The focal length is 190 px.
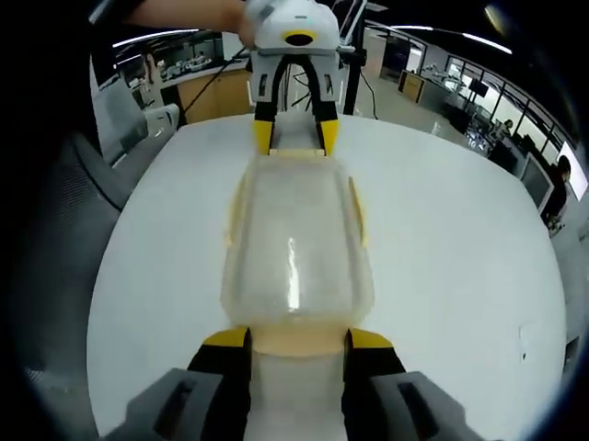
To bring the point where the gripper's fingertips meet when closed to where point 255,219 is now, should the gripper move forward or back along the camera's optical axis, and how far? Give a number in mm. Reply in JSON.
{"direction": "forward", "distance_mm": 32}

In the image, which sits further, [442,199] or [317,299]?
[442,199]

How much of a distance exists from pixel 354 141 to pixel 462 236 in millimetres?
219

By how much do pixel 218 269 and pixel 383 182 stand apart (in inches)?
8.60

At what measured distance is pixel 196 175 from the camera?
0.227 meters

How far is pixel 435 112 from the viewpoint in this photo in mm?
2841

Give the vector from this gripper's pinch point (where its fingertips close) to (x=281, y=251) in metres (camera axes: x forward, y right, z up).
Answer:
(0.017, -0.022, 0.044)

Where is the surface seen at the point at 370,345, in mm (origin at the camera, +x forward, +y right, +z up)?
(83, 38, -57)

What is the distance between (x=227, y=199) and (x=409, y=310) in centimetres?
21.6

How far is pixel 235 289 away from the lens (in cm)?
13.0

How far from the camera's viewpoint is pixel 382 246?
177 mm

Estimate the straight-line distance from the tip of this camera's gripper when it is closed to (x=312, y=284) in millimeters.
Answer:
22

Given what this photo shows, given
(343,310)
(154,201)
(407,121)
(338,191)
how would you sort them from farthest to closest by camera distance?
(407,121) → (154,201) → (338,191) → (343,310)

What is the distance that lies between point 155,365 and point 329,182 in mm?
241

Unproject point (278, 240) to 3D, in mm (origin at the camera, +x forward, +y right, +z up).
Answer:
(149, -14, -4)

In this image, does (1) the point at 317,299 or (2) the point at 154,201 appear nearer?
(1) the point at 317,299

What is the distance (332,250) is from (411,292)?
90 millimetres

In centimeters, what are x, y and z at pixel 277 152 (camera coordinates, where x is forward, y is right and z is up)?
(20.4, -2.1, 9.3)

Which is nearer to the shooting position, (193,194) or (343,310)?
(343,310)

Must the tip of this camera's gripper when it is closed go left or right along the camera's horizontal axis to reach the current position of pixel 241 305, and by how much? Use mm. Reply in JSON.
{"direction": "left", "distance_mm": 49}

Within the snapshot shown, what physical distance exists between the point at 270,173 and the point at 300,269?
0.109 m

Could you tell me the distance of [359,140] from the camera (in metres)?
0.285

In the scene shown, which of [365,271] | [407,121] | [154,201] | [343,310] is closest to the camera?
[343,310]

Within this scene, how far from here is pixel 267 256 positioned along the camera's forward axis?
14.2 centimetres

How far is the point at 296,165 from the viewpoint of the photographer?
0.651 feet

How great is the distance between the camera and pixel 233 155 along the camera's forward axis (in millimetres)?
250

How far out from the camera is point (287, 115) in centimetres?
33.0
